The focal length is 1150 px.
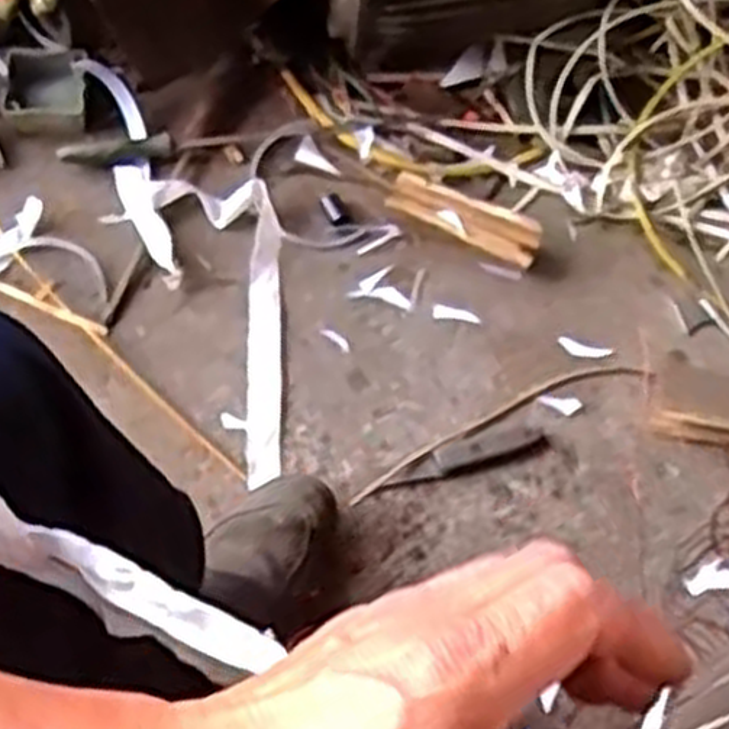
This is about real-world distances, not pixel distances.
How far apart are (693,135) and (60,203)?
55.4cm

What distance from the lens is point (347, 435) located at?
3.005ft

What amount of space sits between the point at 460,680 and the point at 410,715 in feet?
0.049

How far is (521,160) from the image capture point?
1.007 meters

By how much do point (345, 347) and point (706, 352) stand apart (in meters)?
0.292

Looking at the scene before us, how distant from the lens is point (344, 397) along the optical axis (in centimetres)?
93.1

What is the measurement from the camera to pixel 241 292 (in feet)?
3.146

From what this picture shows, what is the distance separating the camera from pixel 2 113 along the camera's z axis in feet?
3.271

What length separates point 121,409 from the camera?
3.007 feet

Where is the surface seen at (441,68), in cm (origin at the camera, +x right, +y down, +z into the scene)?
(7.0, -27.0, 103.7)

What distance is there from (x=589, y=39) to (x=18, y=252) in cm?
52.0

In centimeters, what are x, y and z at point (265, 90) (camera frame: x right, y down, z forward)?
(-9.0, -25.1, 103.4)

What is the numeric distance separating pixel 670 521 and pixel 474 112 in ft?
1.299

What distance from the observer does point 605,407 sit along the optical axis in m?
0.929

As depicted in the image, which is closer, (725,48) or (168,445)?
(168,445)

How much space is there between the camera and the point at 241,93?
102.8cm

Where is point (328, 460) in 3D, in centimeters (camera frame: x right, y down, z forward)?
(-2.9, 7.4, 90.7)

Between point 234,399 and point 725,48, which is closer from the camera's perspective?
point 234,399

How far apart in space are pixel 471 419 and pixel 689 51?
0.404m

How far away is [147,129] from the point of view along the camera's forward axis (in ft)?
3.294
